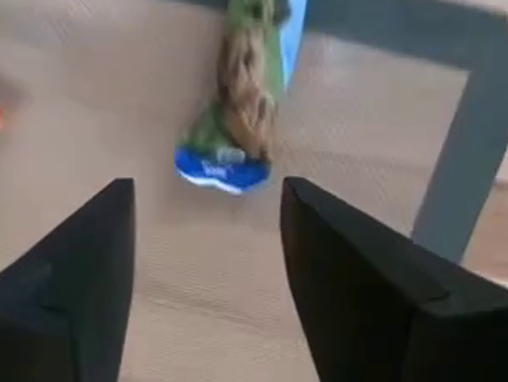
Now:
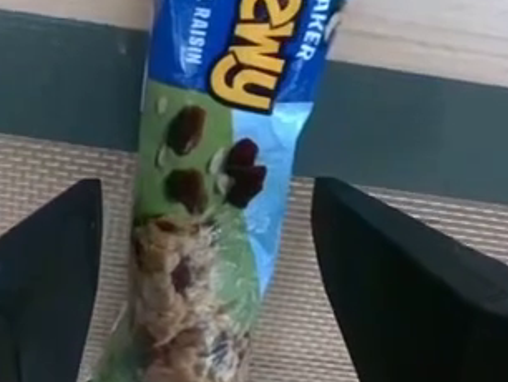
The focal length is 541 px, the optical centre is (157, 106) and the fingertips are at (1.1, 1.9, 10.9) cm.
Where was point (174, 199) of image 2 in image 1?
[248, 14]
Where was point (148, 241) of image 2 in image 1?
[236, 39]
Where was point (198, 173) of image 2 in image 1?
[261, 2]
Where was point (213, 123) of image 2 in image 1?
out of view
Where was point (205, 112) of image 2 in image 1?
out of view
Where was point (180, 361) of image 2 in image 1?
[241, 111]
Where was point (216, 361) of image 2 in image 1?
[259, 117]
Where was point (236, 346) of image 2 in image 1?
[270, 112]
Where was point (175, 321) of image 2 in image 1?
[241, 82]
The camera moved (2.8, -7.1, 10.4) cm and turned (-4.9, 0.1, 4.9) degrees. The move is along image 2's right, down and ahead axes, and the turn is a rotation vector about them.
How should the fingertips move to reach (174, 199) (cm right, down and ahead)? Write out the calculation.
Match in image 1: (248, 14)
Lens distortion: small
Without the rotation = (248, 14) rotated by (4.9, -0.1, -4.9) degrees = (238, -42)
Shift in y = -42 − 199 = -241 px
Pixels from centre = -42 − 106 = -148 px
Depth = (focal length × move down − pixels from centre × move ahead) ÷ shift = (541 × (-7.1) − (-148) × 10.4) ÷ (-241) = (-3841.1 − (-1539.2)) ÷ (-241) = -2301.9 ÷ (-241) = 9.6 cm
Right of the camera = (x − centre x) × depth ÷ focal length = (174 − 157) × 9.6 ÷ 541 = 0.3 cm
Down from the camera = (y − centre y) × depth ÷ focal length = (199 − 106) × 9.6 ÷ 541 = 1.7 cm
Offset = (right, down, depth) − fingertips = (0.3, 1.7, 9.6) − (1.1, 1.9, 10.9) = (-0.8, -0.2, -1.3) cm
Between the fingers? yes
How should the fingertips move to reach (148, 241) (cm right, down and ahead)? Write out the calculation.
Match in image 1: (236, 39)
Lens distortion: small
Without the rotation = (236, 39) rotated by (4.9, -0.1, -4.9) degrees = (228, -15)
Shift in y = -15 − 241 = -256 px
Pixels from centre = -15 − 106 = -121 px
Depth = (focal length × move down − pixels from centre × move ahead) ÷ shift = (541 × (-7.1) − (-121) × 10.4) ÷ (-256) = (-3841.1 − (-1258.4)) ÷ (-256) = -2582.7 ÷ (-256) = 10.1 cm
Right of the camera = (x − centre x) × depth ÷ focal length = (148 − 157) × 10.1 ÷ 541 = -0.2 cm
Down from the camera = (y − centre y) × depth ÷ focal length = (241 − 106) × 10.1 ÷ 541 = 2.5 cm
Offset = (right, down, depth) − fingertips = (-0.2, 2.5, 10.1) − (1.1, 1.9, 10.9) = (-1.3, 0.6, -0.8) cm
Between the fingers? yes
